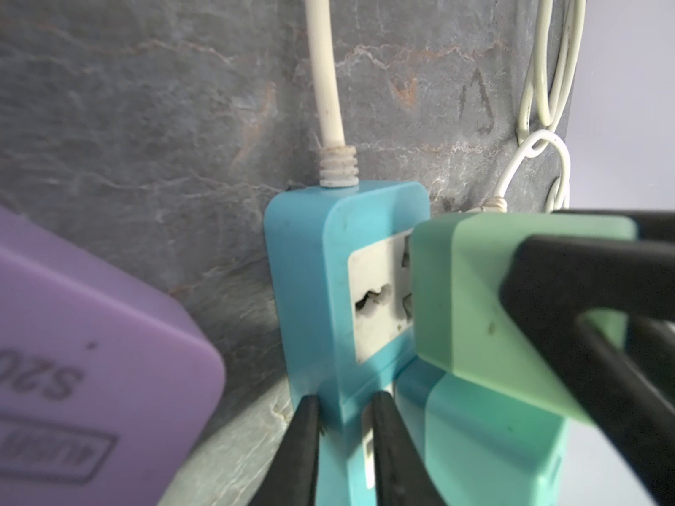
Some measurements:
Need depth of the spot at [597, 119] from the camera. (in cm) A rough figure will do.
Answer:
About 35 cm from the camera.
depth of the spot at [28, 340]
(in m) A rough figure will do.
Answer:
About 0.04 m from the camera.
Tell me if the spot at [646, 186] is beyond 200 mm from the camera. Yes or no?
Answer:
yes
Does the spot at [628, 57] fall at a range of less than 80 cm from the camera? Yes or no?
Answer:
yes
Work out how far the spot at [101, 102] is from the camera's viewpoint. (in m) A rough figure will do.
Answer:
It's roughly 0.06 m from the lens.
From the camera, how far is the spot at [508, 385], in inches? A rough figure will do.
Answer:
Looks like 3 in.
